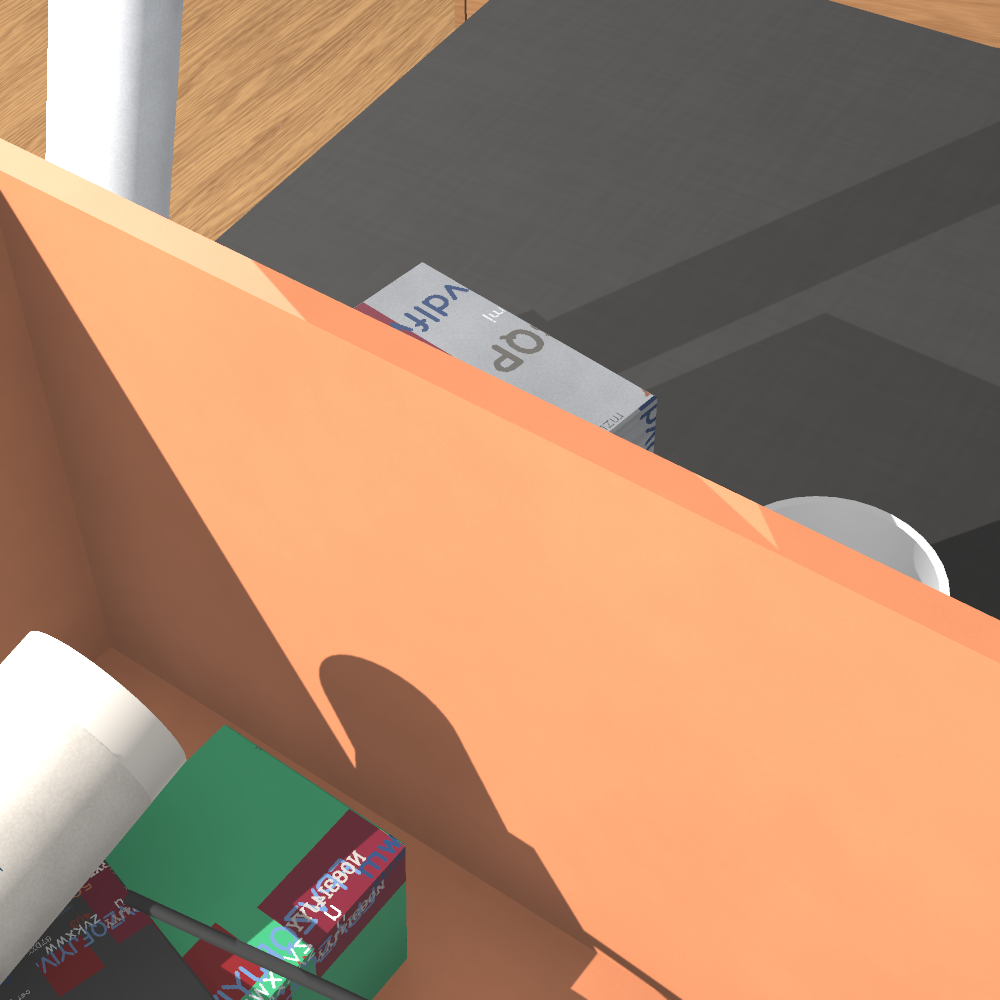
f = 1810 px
### Could you tell me how far apart point (x=894, y=928) and point (x=111, y=567) really are? Tell me briefly.
Close to 30.0 centimetres.

### I want to know how far point (x=186, y=536) is from point (x=550, y=731). Answer in a sentence.
It's about 14.3 centimetres.

### Tell me the distance from the viewpoint to point (x=186, y=536). Tell me briefly.
About 58.0 centimetres from the camera.

### Tell me the distance from the viewpoint to point (x=283, y=718). Tell me briefly.
Looks like 61.8 centimetres.

### Please report the distance between the lens and point (x=974, y=25). Tell me briefly.
Estimated at 183.6 centimetres.

### Point (x=550, y=731) is how far from the camera? Tell me briefly.
About 51.5 centimetres from the camera.

### At what distance from the camera does point (x=725, y=414) appear? Tell me briefly.
Roughly 75.9 centimetres.

